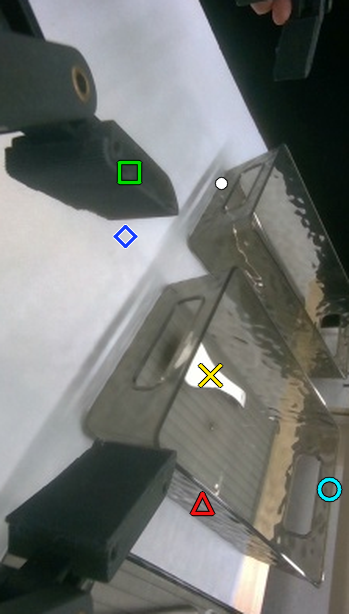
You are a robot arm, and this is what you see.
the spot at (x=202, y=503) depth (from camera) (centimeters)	25
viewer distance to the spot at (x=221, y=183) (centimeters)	40
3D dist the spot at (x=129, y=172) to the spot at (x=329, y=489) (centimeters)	40
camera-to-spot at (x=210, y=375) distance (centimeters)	32
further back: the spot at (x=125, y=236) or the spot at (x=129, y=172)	spot at (x=125, y=236)
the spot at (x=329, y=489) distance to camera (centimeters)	35
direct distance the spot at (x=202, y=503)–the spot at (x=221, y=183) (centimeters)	33
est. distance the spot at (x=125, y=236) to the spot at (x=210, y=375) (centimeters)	15
